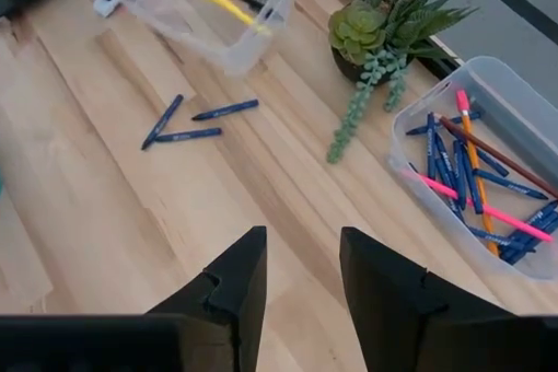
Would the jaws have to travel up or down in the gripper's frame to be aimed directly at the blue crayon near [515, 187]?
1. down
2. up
1
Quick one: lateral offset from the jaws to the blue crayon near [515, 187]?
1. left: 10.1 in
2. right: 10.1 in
2
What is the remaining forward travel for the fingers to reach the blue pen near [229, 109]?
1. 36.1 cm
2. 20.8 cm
1
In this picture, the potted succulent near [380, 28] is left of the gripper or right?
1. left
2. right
2
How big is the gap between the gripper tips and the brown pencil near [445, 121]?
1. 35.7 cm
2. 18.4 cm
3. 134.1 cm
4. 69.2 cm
1
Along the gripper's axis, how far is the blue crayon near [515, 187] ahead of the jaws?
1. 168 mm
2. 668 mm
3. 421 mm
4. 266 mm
4
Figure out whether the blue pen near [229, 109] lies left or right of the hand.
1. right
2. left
2
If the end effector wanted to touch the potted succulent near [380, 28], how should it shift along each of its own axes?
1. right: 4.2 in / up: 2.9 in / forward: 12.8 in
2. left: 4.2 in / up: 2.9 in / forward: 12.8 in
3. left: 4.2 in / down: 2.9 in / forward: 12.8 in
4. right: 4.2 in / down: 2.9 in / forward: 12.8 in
1
